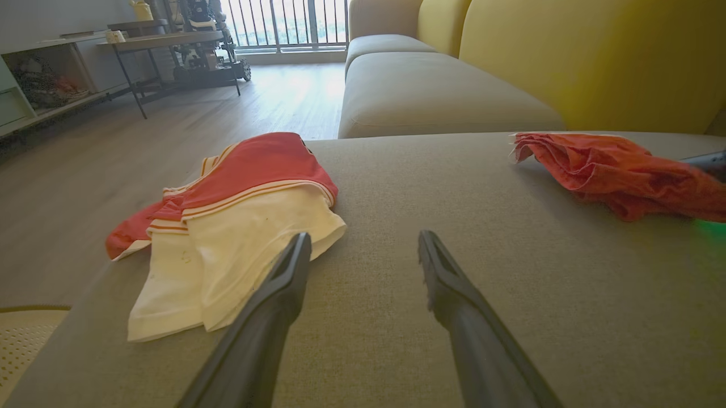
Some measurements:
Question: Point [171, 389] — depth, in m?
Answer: Around 0.176 m

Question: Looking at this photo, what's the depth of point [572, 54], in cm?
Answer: Around 70.0 cm

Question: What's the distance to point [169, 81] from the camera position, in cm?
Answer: Around 253.5 cm

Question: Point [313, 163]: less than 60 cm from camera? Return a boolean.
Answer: True

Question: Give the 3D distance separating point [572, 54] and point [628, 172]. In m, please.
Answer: Around 0.687 m

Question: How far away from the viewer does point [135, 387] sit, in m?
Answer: Around 0.177 m

